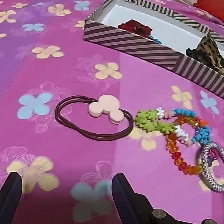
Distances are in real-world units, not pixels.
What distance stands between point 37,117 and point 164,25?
0.368m

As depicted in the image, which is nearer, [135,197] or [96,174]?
[135,197]

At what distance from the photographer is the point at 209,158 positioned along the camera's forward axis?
186mm

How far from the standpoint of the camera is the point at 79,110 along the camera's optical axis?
192mm

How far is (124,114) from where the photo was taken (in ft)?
0.661

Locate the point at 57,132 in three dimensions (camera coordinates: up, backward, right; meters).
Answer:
(-0.020, -0.170, -0.051)

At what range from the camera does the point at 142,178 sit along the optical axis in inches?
6.35

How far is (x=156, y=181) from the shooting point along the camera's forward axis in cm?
16.3

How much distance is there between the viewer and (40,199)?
0.128m

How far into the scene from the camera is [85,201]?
137 mm

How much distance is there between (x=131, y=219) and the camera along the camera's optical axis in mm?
79

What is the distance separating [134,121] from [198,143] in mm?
83

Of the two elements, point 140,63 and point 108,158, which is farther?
point 140,63

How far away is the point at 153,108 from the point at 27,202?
0.166 m

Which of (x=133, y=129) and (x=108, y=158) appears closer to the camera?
(x=108, y=158)

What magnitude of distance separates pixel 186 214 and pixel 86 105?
151mm

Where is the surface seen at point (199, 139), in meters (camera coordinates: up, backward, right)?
(-0.028, -0.201, 0.104)
